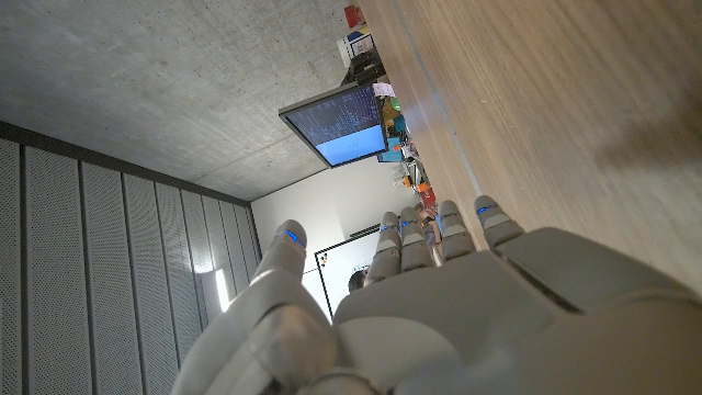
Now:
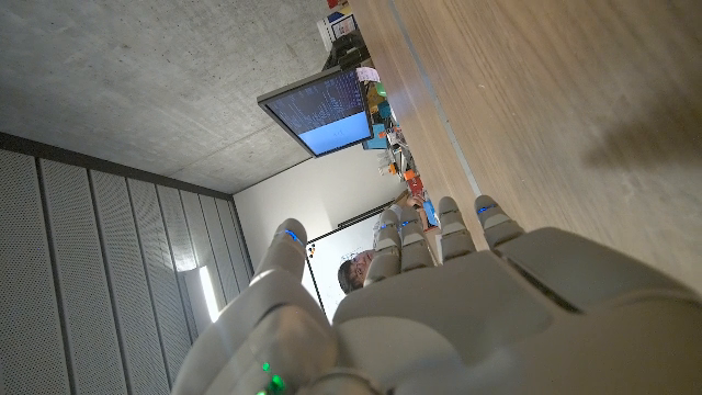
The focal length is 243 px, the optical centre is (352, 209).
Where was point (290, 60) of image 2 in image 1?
[310, 76]
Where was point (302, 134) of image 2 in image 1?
[319, 145]
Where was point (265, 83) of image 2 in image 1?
[287, 97]
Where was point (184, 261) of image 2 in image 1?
[202, 264]
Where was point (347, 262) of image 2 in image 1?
[358, 273]
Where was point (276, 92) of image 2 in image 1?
[296, 105]
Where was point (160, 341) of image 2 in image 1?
[175, 340]
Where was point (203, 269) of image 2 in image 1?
[219, 272]
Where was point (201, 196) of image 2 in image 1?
[221, 203]
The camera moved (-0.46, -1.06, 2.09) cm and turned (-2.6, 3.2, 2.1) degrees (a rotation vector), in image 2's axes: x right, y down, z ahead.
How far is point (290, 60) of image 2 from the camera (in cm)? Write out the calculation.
Match in image 1: (310, 76)
Lens distortion: small, but non-square pixels can throw off triangulation
Depth ≈ 131.9 cm
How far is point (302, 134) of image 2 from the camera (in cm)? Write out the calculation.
Match in image 1: (319, 145)
Lens distortion: small
Without the rotation = (319, 145) rotated by (2.6, -3.2, -2.1) degrees = (302, 134)
Shift in x = 302 - 302 = 0 px, too small to triangulate
Depth ≈ 114.3 cm
